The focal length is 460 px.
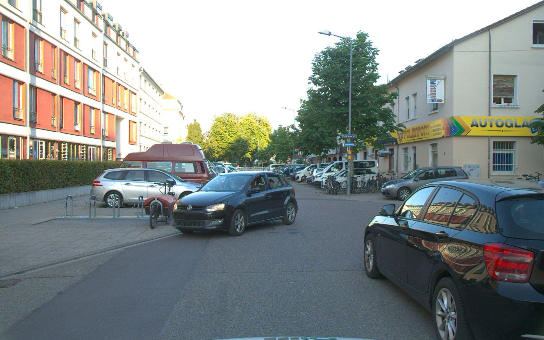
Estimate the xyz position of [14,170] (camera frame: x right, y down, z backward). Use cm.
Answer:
(-950, 12, -1657)

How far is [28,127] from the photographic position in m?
31.0

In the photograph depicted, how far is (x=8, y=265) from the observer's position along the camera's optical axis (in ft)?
25.0

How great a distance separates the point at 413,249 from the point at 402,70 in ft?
99.0

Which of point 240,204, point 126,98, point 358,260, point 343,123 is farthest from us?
point 126,98

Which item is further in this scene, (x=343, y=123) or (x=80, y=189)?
(x=343, y=123)

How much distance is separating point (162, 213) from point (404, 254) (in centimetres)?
806

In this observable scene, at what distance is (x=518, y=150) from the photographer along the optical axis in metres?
25.5

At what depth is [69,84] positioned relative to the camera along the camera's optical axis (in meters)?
38.0

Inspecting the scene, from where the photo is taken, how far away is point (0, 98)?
27807mm

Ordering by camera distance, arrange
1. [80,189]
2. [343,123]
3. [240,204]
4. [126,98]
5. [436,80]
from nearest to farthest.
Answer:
[240,204] < [80,189] < [436,80] < [343,123] < [126,98]

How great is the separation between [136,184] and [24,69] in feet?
62.5

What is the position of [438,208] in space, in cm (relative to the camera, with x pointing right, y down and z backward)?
(164, 39, -463)

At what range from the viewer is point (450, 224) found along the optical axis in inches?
167

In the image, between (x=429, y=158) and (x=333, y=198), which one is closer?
(x=333, y=198)

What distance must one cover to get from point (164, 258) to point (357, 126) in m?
22.4

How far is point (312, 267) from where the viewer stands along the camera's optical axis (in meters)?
7.17

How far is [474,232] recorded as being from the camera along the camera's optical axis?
12.4 feet

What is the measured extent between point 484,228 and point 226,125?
7306cm

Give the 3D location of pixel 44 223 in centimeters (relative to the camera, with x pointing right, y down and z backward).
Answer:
(-642, 148, -1267)

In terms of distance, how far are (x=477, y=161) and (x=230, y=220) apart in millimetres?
19522

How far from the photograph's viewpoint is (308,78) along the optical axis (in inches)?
1139

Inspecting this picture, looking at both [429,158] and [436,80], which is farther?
[429,158]
